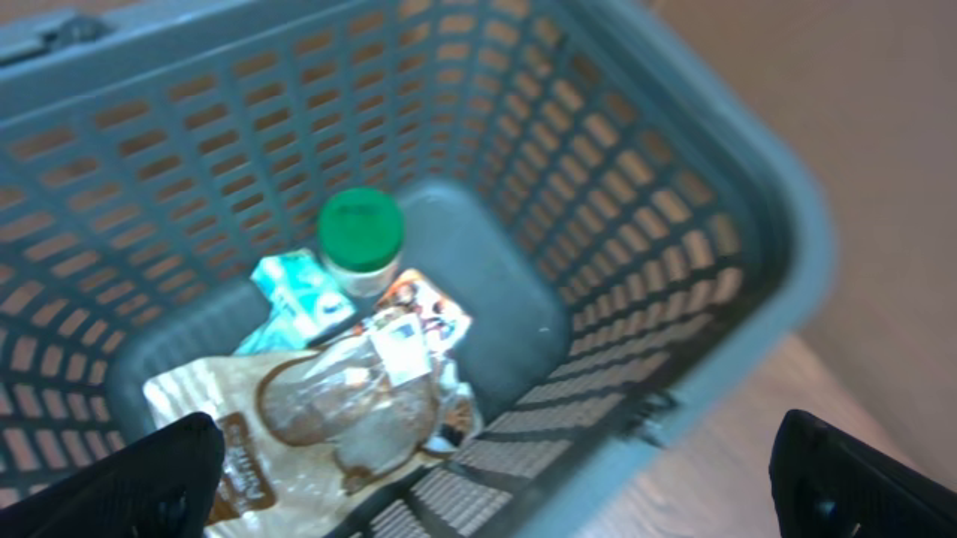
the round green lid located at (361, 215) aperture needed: 0.064 m.
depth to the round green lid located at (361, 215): 0.385 m.
